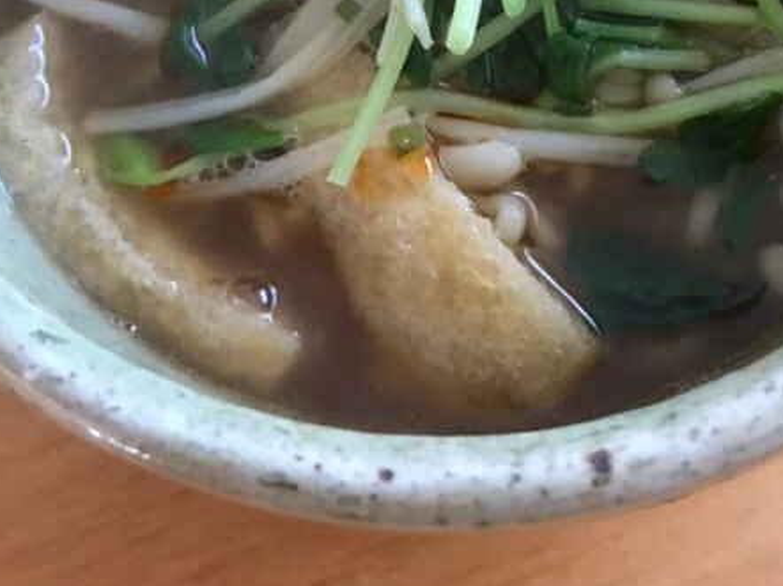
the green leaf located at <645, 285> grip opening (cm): 0.9
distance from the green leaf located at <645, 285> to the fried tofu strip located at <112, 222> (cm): 5.5
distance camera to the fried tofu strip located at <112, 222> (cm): 21.9
